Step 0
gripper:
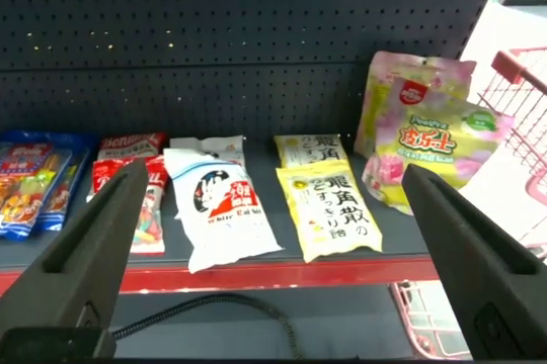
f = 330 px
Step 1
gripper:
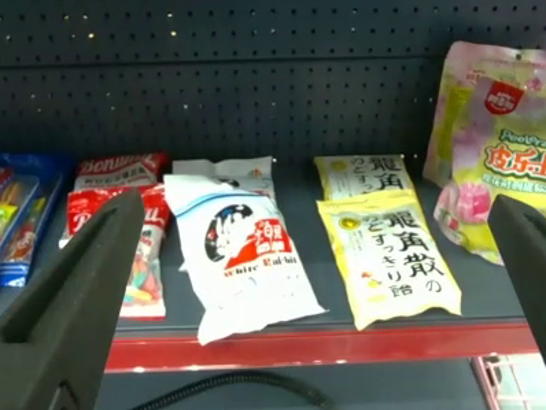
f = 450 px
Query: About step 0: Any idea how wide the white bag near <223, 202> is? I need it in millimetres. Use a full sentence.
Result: The white bag near <223, 202> has a width of 117mm.
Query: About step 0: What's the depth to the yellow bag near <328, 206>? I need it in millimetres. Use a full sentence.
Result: The camera is separated from the yellow bag near <328, 206> by 507mm.
